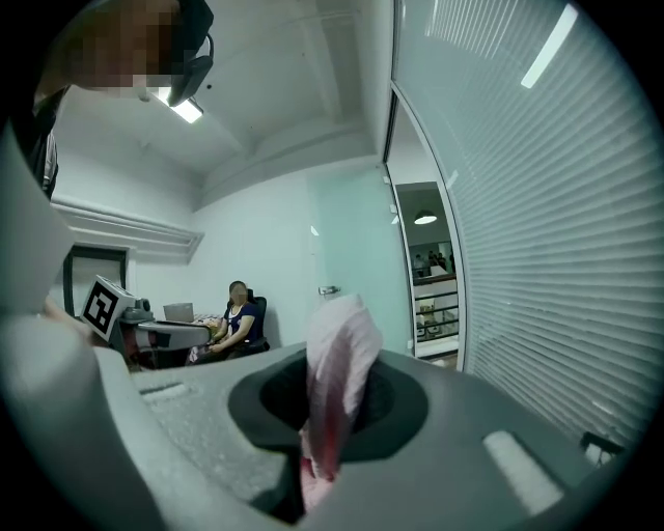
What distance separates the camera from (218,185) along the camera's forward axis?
87.61 inches

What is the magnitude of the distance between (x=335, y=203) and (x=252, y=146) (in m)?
1.93

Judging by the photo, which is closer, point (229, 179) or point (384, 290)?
point (384, 290)

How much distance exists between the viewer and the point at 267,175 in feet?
6.57

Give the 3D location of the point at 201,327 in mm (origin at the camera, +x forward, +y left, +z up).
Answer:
(190, 200, -94)

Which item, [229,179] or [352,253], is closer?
[352,253]

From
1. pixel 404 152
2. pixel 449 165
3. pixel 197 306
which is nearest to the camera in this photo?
pixel 449 165

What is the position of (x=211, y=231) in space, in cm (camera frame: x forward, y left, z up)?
(210.0, 193.2, 54.2)

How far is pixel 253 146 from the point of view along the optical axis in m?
2.10

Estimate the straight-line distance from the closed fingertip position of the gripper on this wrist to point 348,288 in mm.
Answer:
1542

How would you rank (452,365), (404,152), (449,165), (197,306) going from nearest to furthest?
(449,165) < (452,365) < (404,152) < (197,306)

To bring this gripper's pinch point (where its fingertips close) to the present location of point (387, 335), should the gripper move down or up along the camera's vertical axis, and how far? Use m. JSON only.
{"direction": "down", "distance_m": 0.687}

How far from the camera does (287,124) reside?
1937 mm

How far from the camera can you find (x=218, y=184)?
2.23m

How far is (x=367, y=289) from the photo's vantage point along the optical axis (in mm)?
1585

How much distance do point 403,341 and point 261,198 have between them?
8.032 feet

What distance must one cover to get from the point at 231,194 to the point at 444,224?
3.74 metres

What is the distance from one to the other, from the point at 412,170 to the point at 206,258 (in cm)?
325.4

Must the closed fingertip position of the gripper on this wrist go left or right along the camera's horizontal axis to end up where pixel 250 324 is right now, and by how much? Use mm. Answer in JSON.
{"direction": "left", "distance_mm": 838}

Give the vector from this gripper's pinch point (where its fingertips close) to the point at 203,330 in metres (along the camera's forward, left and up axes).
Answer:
(0.080, 0.186, -0.044)

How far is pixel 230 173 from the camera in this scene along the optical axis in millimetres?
2180

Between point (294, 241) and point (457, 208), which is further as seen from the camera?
point (294, 241)

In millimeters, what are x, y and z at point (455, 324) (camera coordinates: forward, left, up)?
(1680, -1624, -770)

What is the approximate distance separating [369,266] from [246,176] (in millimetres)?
2297

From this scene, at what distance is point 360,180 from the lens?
1.63 m

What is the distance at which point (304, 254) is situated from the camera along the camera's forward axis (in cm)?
173.8

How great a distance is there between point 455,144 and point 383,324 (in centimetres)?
156.2
